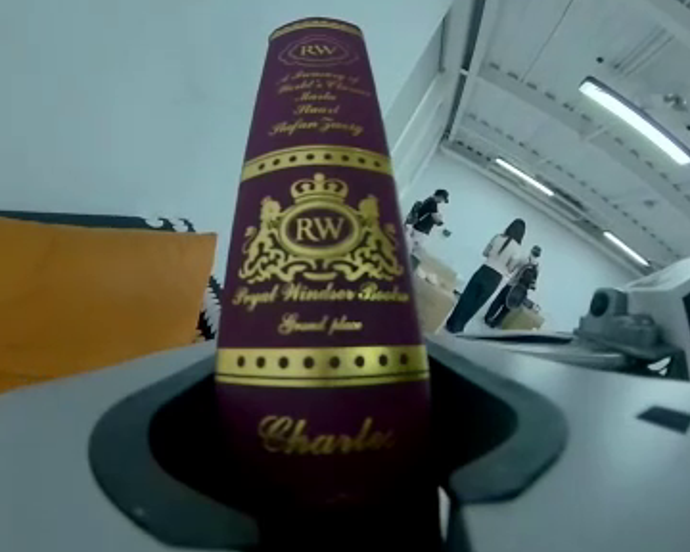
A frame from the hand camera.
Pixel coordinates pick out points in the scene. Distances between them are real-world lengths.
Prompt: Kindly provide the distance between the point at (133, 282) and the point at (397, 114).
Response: Approx. 253.5 cm.

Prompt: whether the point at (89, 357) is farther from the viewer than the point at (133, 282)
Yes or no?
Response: No.

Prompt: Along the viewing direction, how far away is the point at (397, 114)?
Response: Approx. 229.8 cm.

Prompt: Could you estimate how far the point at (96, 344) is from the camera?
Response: Approx. 33.9 cm.

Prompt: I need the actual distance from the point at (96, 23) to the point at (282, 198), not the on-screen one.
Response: Approx. 47.6 cm.

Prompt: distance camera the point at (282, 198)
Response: Approx. 8.6 cm.

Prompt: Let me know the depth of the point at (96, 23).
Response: Approx. 22.1 cm.

